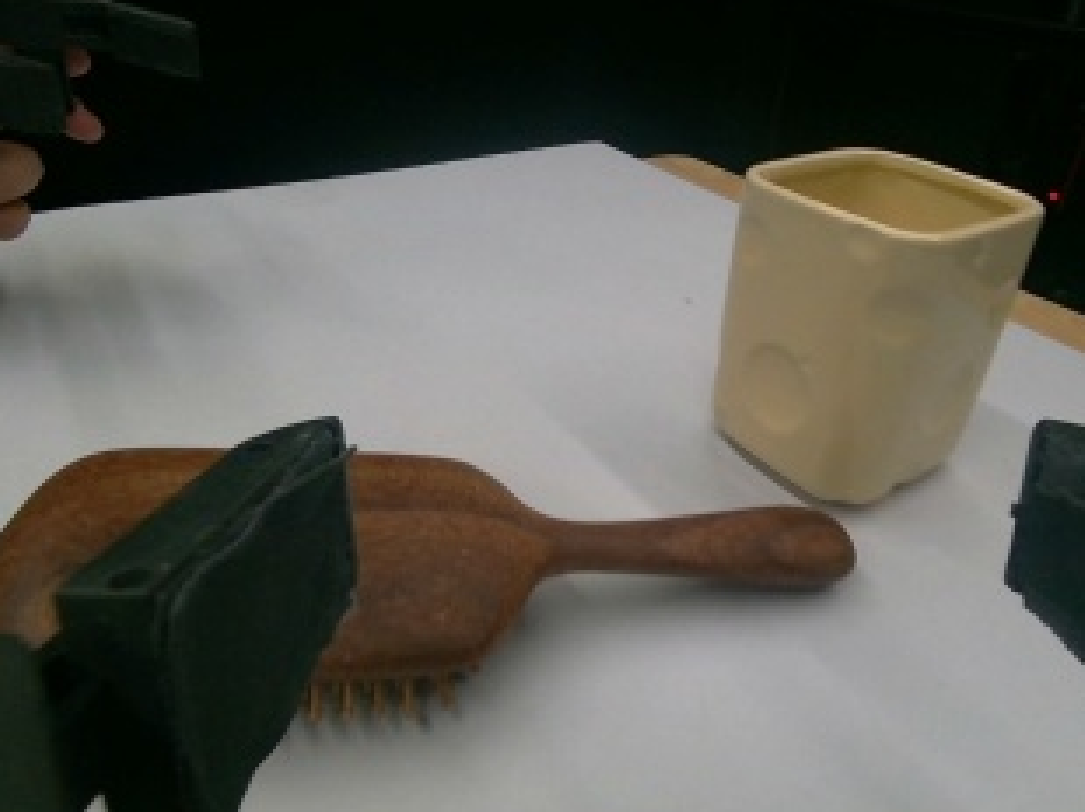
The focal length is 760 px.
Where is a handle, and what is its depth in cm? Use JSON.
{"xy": [768, 547], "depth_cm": 23.0}
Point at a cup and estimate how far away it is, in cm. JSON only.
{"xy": [887, 239], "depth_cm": 22.0}
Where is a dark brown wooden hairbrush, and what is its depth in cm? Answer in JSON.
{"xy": [460, 547], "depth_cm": 20.1}
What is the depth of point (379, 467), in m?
0.22
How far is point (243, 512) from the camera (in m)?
0.07
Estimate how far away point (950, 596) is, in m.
0.25
